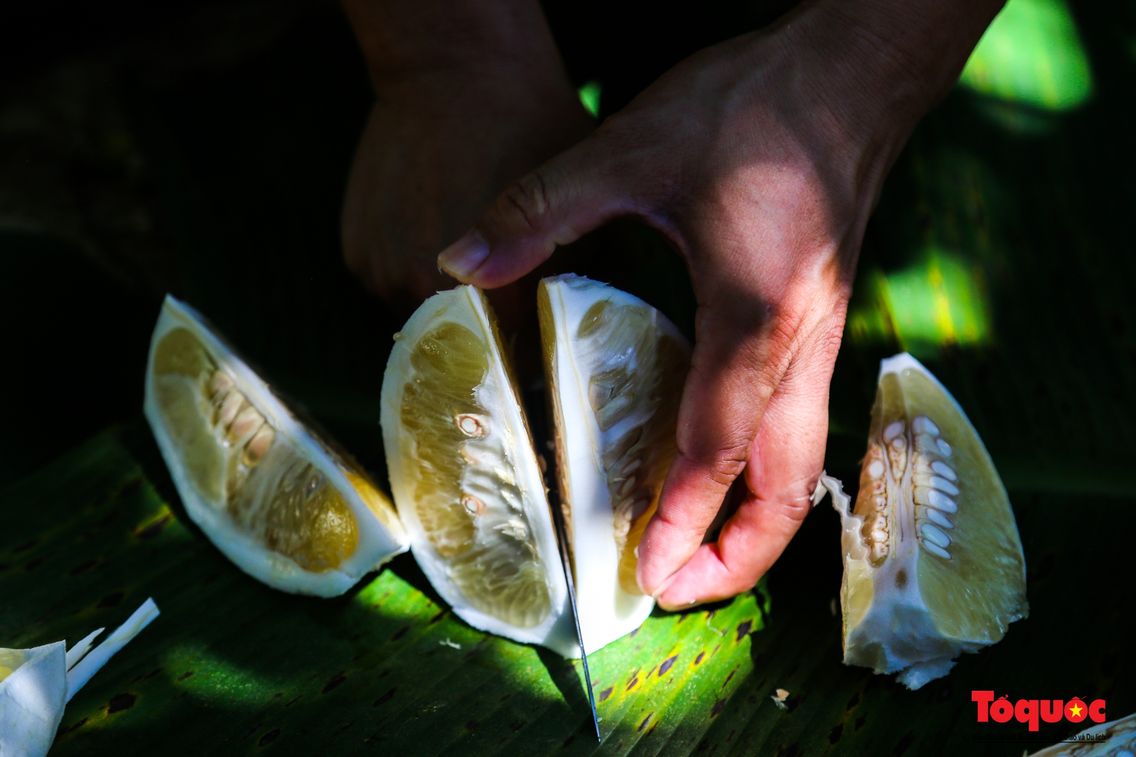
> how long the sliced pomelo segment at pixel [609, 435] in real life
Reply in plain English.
Measured along its longest side, the sliced pomelo segment at pixel [609, 435] is about 10.3 cm.
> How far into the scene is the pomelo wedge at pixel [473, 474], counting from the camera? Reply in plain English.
From where the picture was taken, the pomelo wedge at pixel [473, 474] is about 26.4 cm away.
